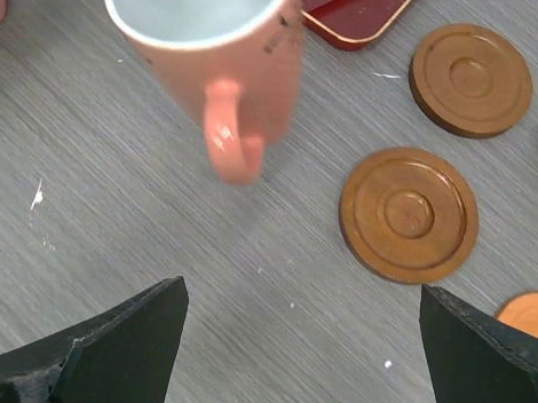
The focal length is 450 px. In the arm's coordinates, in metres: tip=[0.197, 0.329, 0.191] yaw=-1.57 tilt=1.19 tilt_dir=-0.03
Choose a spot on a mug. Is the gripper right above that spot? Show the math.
Mug: at (239, 50)
Going straight down, the gripper lands at: (280, 344)
Gap right in the picture ≈ -0.026 m
Gap up in the picture ≈ 0.099 m
Picture right, in the arm's axes = (cos(yaw), sin(yaw)) = (cos(-1.57), sin(-1.57)) = (0.001, -1.000)
Picture up, in the arm's axes = (-sin(yaw), cos(yaw)) = (1.000, 0.001)
Move = gap right * picture right + gap up * picture up = -0.026 * (0.001, -1.000) + 0.099 * (1.000, 0.001) = (0.099, 0.026) m
Target = tip + move = (0.197, 0.329) + (0.099, 0.026) = (0.296, 0.355) m
Distance to move = sqrt(0.099^2 + 0.026^2) = 0.102 m
Lined up (within 0.02 m)? 0.102 >= 0.02, so no
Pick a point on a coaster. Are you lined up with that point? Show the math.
Coaster: at (410, 220)
Going straight down, the gripper lands at: (280, 344)
Gap right in the picture ≈ 0.097 m
Gap up in the picture ≈ 0.095 m
Picture right, in the arm's axes = (cos(yaw), sin(yaw)) = (cos(-1.57), sin(-1.57)) = (0.001, -1.000)
Picture up, in the arm's axes = (-sin(yaw), cos(yaw)) = (1.000, 0.001)
Move = gap right * picture right + gap up * picture up = 0.097 * (0.001, -1.000) + 0.095 * (1.000, 0.001) = (0.095, -0.097) m
Target = tip + move = (0.197, 0.329) + (0.095, -0.097) = (0.292, 0.232) m
Distance to move = sqrt(0.095^2 + (-0.097)^2) = 0.136 m
Lined up (within 0.02 m)? 0.136 >= 0.02, so no
